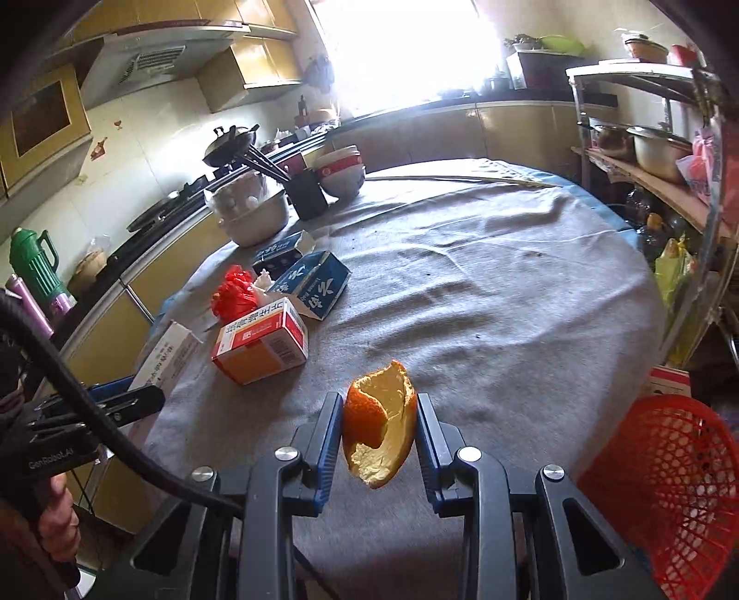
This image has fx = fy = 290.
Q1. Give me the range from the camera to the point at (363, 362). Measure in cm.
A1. Depth: 23.3 cm.

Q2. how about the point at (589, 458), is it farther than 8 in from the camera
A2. Nope.

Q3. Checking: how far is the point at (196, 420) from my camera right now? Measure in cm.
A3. The point at (196, 420) sits about 24.1 cm away.

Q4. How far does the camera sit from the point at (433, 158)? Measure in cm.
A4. Approximately 135.4 cm.

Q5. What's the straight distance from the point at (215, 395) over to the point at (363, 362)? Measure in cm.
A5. Somewhere around 16.7 cm.

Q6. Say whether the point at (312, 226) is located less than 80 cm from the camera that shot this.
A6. Yep.

